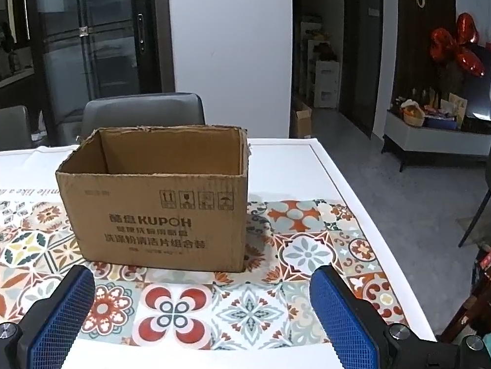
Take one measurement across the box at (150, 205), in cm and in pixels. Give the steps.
Physical size: about 20.9 cm
Edges: (148, 267), (153, 124)
Apparent size = sqrt((153 - 148)^2 + (267 - 124)^2) = 143 px
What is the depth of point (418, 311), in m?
0.29
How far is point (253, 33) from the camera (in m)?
1.32
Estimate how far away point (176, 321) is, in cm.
32.8
